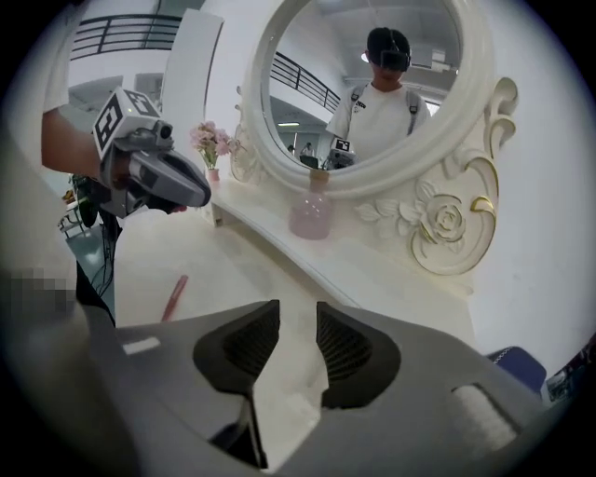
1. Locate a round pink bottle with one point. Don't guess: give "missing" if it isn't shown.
(312, 216)
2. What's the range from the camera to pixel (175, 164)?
0.147 m
